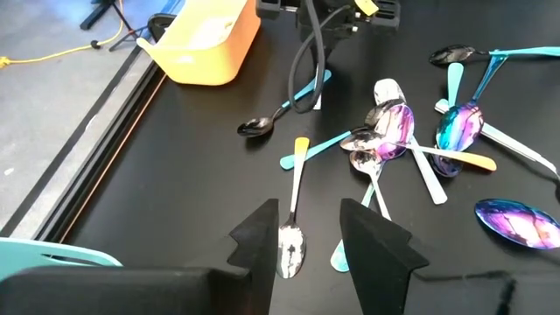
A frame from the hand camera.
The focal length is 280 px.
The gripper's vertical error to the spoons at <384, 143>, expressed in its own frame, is 3.8 centimetres down.
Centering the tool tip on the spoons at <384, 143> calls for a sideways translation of 10.7 centimetres right.
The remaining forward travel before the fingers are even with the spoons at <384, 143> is 21.8 centimetres.
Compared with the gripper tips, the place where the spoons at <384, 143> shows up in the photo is higher.
